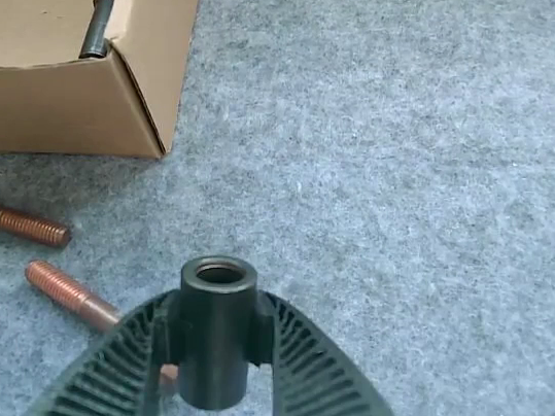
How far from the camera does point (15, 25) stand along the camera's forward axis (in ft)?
0.761

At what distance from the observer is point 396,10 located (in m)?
0.227

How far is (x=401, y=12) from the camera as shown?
8.91 inches

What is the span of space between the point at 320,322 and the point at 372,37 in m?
0.134

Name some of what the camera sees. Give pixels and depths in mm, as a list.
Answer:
- dark sleeve [214,343]: 113 mm

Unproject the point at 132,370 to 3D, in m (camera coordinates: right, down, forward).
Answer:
(-0.029, 0.033, 0.093)

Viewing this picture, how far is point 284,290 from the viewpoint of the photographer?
0.563 ft

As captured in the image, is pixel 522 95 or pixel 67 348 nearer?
pixel 67 348

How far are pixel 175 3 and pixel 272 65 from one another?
0.162ft

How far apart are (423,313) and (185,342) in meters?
0.092

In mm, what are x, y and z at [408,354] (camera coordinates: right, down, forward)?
(45, 50, 163)

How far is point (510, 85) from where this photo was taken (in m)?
0.208

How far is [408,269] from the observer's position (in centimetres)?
17.5

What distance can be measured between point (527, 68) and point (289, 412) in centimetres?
19.3

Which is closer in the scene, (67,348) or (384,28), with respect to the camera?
(67,348)

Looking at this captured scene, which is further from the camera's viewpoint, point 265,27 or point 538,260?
point 265,27

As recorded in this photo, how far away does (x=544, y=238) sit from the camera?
0.180m

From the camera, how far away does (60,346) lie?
0.538ft
